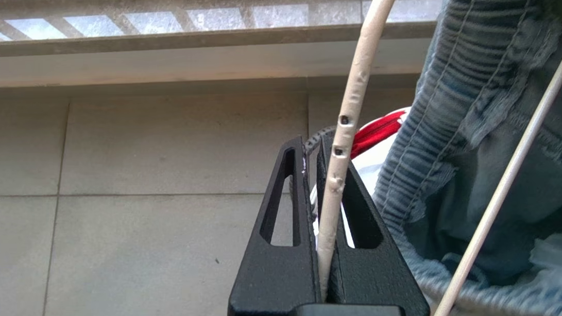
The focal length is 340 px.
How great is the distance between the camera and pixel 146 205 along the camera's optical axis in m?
0.790

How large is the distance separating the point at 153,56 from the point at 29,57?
0.773 ft

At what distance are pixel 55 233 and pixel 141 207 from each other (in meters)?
0.222

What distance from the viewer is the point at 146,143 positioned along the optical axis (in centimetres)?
81.3

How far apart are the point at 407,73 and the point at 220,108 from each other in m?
0.434

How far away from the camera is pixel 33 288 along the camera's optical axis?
778 millimetres

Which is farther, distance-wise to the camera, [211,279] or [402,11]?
[211,279]

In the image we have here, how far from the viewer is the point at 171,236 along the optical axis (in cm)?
77.1

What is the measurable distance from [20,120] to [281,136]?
66.3cm

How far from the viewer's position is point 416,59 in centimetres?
65.1

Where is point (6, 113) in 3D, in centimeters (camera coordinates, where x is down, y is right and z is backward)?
(-11.3, -70.0, -84.9)

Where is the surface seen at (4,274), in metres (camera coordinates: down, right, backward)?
(0.279, -0.660, -0.790)

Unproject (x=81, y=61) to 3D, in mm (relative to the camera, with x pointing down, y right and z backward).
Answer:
(-190, -391, -656)

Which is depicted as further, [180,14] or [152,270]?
[152,270]

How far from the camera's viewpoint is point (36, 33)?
0.575 metres

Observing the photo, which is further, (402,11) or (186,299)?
(186,299)

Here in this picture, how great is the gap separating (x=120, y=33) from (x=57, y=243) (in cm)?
54.4

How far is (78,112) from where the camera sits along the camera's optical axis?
83.3cm

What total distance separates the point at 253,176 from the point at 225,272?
0.732 ft

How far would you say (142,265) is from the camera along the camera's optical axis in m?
0.765

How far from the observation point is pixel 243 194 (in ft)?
2.538
